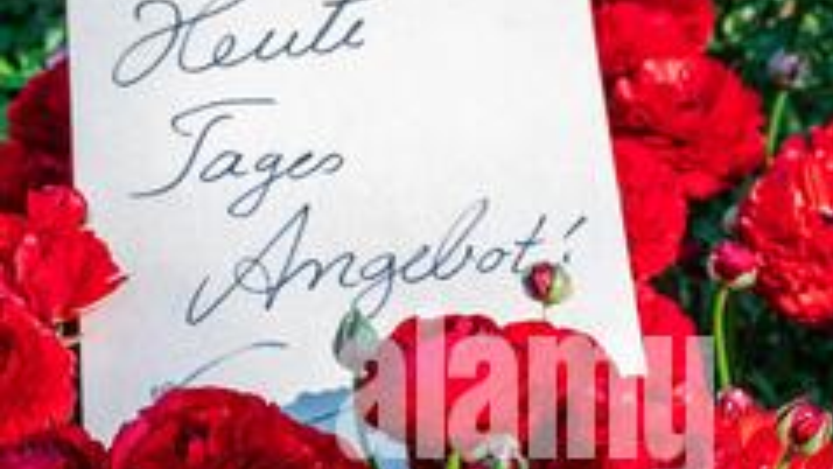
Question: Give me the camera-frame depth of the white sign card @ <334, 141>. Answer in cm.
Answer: Around 142 centimetres

